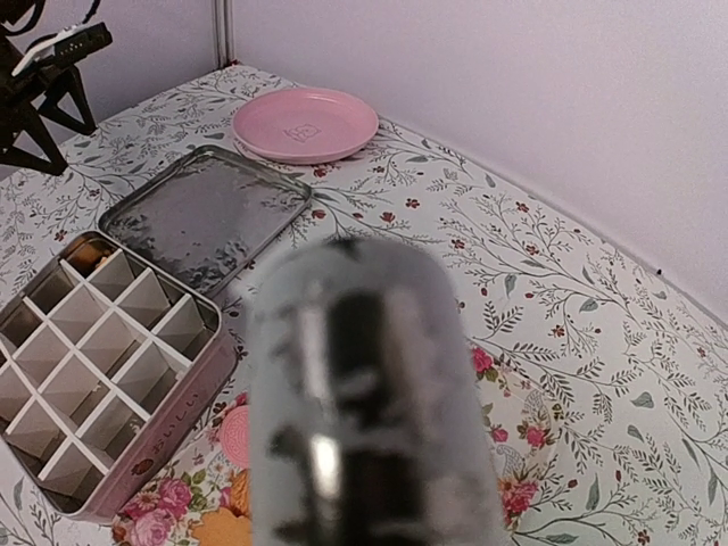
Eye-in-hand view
<question>Which is the more faraway one, pixel <327, 39> or pixel <565, 271>?</question>
<answer>Pixel <327, 39>.</answer>
<question>Using depth, how far is pixel <160, 446> from pixel <565, 271>? Round it.</question>
<answer>~42 cm.</answer>
<question>Which of these is closer to the viewer: pixel <288, 57> or pixel <378, 39>?</question>
<answer>Pixel <378, 39>.</answer>
